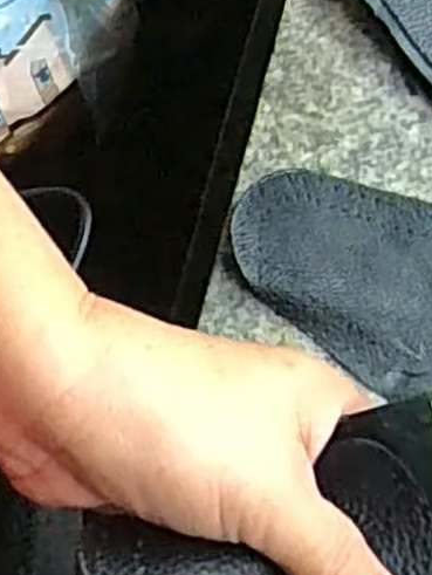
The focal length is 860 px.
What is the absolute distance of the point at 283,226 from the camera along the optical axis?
422 millimetres

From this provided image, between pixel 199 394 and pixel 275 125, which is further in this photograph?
pixel 275 125

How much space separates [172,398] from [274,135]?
0.794 ft

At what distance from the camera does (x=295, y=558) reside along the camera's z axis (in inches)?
8.97

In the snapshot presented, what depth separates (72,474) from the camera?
0.225 m

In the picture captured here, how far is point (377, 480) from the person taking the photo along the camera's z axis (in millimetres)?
254

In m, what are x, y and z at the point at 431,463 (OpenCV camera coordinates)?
(0.059, 0.048, 0.253)

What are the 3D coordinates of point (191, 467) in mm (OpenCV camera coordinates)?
(-6, 43, 215)

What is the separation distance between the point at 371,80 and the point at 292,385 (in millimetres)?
249

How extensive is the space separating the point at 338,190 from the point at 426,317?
2.89 inches

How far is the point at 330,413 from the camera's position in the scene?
243 millimetres

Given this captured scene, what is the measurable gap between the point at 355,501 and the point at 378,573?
21mm

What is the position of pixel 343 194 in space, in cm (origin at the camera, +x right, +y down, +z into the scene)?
(6.3, -4.7, 42.9)

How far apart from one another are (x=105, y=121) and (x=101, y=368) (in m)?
0.516

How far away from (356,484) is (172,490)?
63mm

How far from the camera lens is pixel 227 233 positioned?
41.6 centimetres

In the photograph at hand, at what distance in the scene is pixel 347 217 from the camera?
427 millimetres

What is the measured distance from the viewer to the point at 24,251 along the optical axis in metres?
0.225

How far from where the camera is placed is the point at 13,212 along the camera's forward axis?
0.231m
